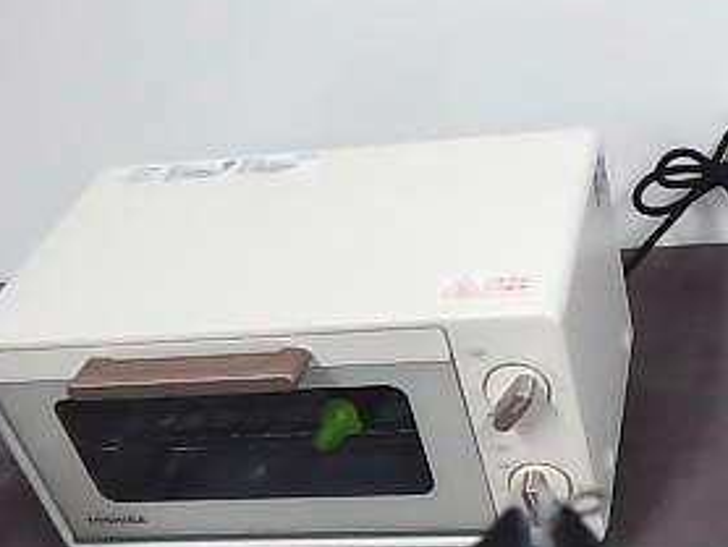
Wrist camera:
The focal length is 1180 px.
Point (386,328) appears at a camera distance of 640mm.
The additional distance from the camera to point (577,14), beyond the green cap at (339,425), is 221mm.
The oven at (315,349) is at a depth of 661mm.
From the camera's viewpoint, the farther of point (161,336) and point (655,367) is point (655,367).
